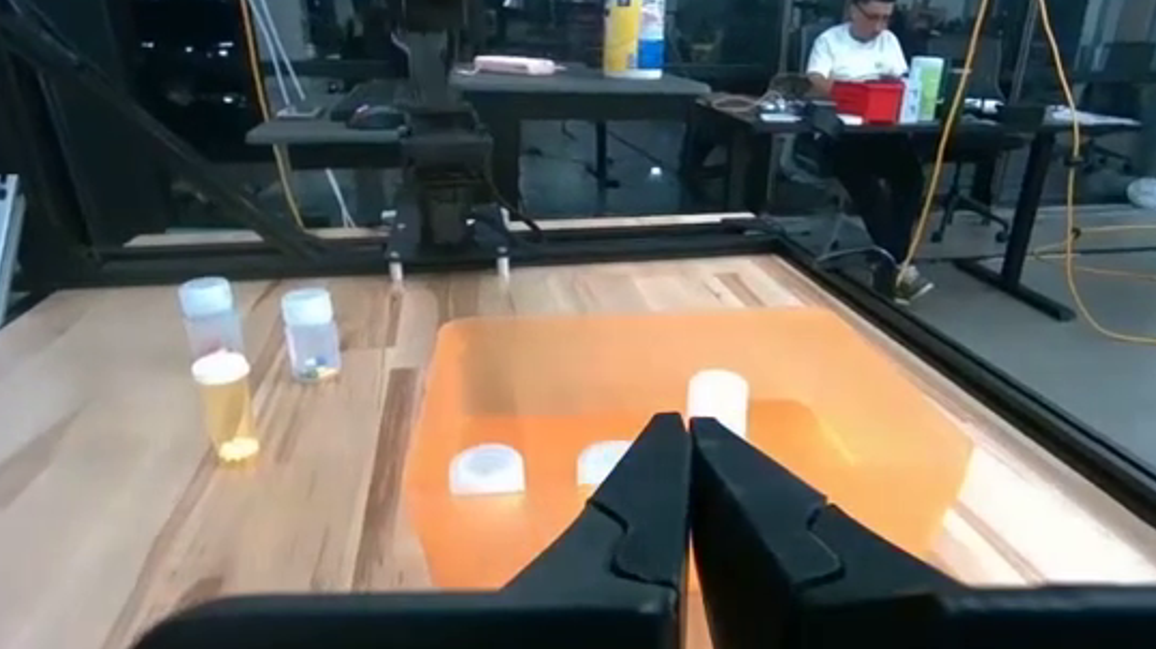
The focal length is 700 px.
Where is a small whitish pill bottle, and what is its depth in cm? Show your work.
Pixel: (308, 310)
Edges: (305, 289), (317, 378)
Size in the image = √((317 - 305)² + (378 - 289)²) = 90 px
Actual size ≈ 6.6 cm
Distance from the camera = focal length × actual size / size in the image = 700 × 6.6 / 90 = 51.3 cm
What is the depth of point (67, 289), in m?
0.66
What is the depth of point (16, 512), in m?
0.36
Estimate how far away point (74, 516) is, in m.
0.36
